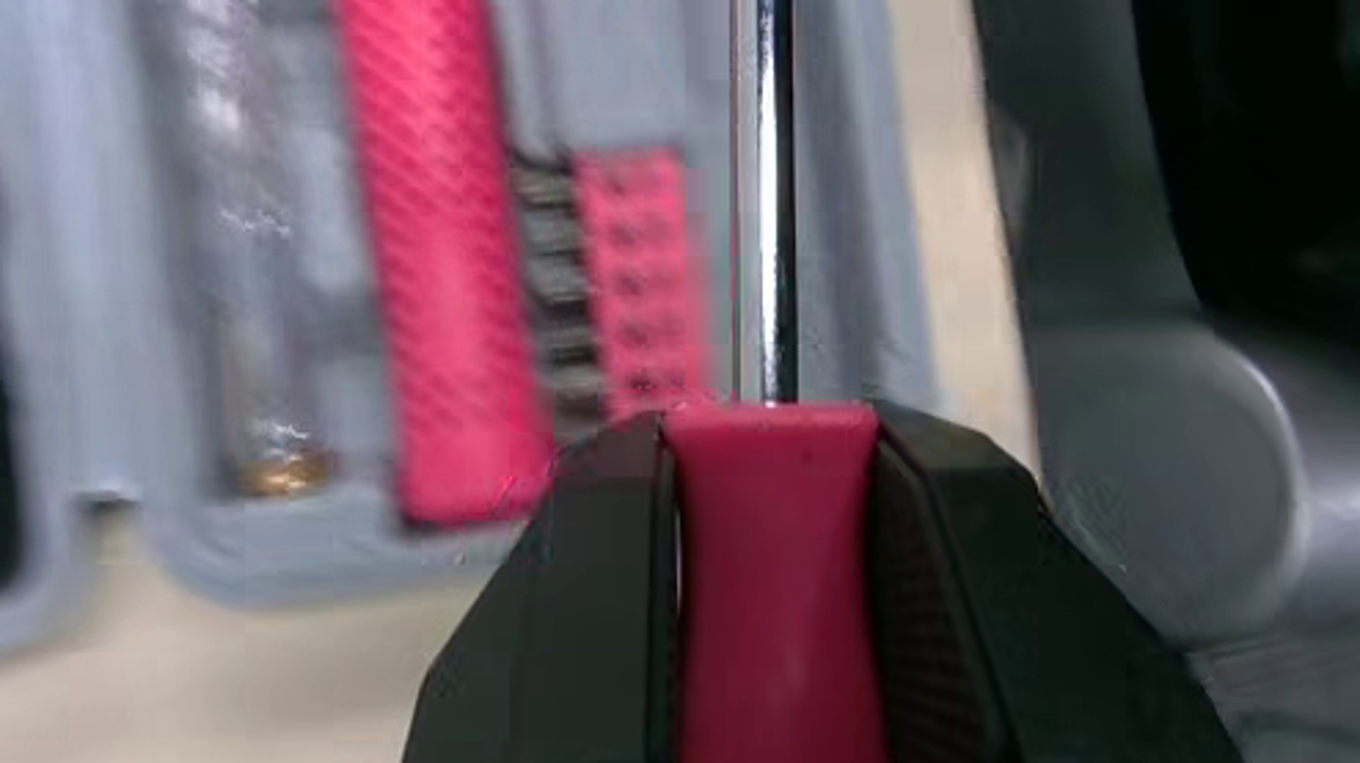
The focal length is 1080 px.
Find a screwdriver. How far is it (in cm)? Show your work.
Pixel: (279, 455)
Opposite edges: (186, 94), (276, 82)
Apparent size = √((276 - 186)² + (94 - 82)²) = 91 px
True size ≈ 1.3 cm
Depth = focal length · true size / apparent size = 1080 · 1.3 / 91 = 15.4 cm
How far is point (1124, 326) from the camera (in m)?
0.312
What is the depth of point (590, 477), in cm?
7.9
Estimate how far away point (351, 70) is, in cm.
16.4
